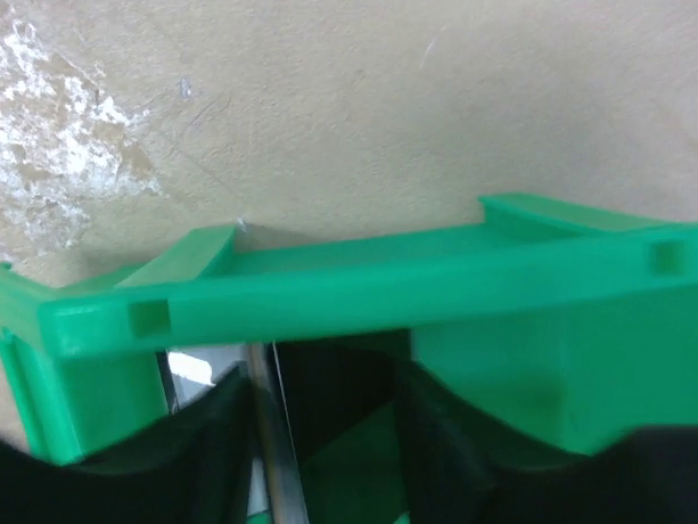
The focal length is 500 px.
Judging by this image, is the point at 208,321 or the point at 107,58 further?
the point at 107,58

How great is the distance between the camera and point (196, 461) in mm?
77

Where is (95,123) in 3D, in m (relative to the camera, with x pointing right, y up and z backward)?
(-0.075, 0.041, -0.143)

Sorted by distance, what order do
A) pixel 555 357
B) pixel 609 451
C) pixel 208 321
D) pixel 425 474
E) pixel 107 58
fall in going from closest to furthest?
pixel 609 451
pixel 208 321
pixel 425 474
pixel 107 58
pixel 555 357

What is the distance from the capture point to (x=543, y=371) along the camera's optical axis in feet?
0.539

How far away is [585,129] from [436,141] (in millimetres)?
50

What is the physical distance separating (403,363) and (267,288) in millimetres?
70

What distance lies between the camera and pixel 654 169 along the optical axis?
167 millimetres

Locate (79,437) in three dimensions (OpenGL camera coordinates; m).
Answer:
(-0.056, -0.036, -0.099)

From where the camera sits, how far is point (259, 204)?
15.4cm

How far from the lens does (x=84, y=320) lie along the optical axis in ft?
0.245

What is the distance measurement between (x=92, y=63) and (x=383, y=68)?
8.5 cm

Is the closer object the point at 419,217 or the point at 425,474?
the point at 425,474

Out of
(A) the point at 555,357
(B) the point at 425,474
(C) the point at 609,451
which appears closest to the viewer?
(C) the point at 609,451

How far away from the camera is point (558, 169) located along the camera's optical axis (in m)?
0.163

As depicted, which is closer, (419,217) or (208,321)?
(208,321)

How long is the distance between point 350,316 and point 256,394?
6.8 centimetres

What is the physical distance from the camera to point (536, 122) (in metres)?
0.159

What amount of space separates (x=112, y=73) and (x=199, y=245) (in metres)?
0.059

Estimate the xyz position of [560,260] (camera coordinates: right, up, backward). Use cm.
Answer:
(3.2, 0.0, -7.6)

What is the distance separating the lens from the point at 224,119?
0.484 ft

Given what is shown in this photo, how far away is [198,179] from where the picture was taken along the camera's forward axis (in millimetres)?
150

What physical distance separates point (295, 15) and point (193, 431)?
0.387 feet
